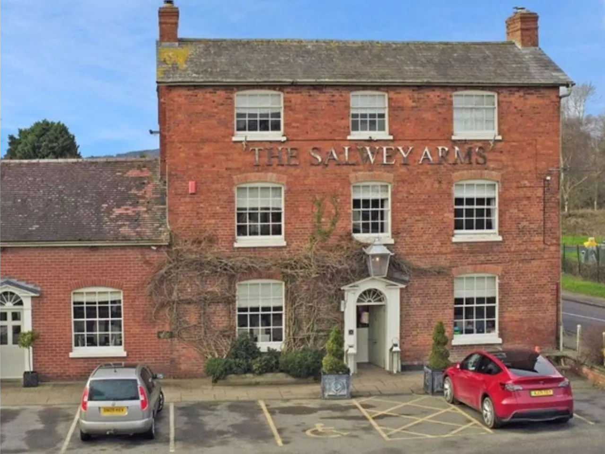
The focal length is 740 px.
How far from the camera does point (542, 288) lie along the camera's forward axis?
23654mm

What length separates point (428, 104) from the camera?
22.9 m

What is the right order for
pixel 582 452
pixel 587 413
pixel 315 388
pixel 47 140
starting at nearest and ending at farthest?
pixel 582 452, pixel 587 413, pixel 315 388, pixel 47 140

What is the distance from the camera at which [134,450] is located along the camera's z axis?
49.3 feet

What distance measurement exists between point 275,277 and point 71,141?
3333cm

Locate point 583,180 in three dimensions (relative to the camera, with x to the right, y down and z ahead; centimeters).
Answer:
(2857, -469, 7505)

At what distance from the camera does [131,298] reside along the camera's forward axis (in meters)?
21.7

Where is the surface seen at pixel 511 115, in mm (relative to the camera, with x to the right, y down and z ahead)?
(6566, -3506, 23232)

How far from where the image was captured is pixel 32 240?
69.6 ft

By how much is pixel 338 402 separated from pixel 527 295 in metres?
8.01

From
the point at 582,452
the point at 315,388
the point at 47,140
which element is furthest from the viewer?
the point at 47,140

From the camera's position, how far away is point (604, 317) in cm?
3450

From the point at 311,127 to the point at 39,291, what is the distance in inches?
366

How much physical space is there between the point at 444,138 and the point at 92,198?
435 inches

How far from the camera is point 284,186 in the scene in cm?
2242

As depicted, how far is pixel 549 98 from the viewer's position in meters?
23.4

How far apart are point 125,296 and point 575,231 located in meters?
58.7

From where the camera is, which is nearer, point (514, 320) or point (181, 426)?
point (181, 426)

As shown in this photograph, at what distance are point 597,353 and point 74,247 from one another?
15.5 m

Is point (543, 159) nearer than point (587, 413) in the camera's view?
No

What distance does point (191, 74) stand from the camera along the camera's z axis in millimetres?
22095

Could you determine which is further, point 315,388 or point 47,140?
point 47,140

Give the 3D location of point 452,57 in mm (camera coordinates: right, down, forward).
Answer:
(4860, -5498, 23998)
